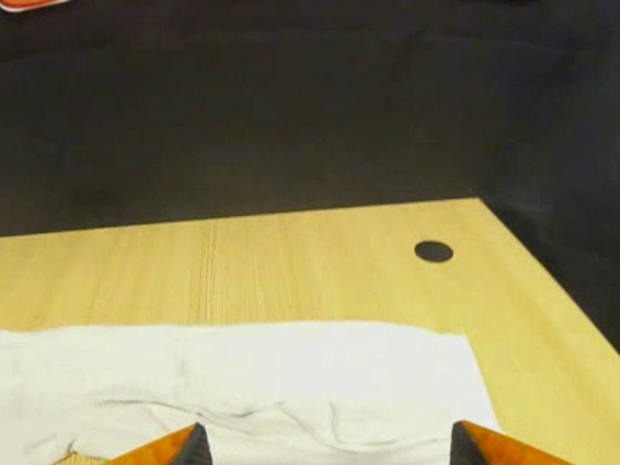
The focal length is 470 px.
Operator: Find the depth of pixel x=223, y=422. Tell me briefly.
Robot: About 37.1 cm.
Operator: Checking: how far is the trousers near x=150, y=382 from my camera right now? Answer in a sentence.
Robot: The camera is 40.5 cm from the trousers near x=150, y=382.
Operator: Give the 3D distance separating the trousers near x=150, y=382 and pixel x=554, y=71. Tell me briefly.
Robot: Approximately 70.6 cm.
Operator: whether pixel x=554, y=71 is farther from the viewer than pixel x=217, y=402
Robot: yes
Operator: the depth at pixel x=438, y=396? Tell me briefly.
Robot: 39.3 cm from the camera.
Operator: Judge whether pixel x=199, y=376 lies more than 20 cm away from the camera.
Robot: yes
Operator: Is pixel x=367, y=268 nearer the camera than pixel x=566, y=395, or is it the reverse? Answer in a sentence.
Robot: The closer one is pixel x=566, y=395.
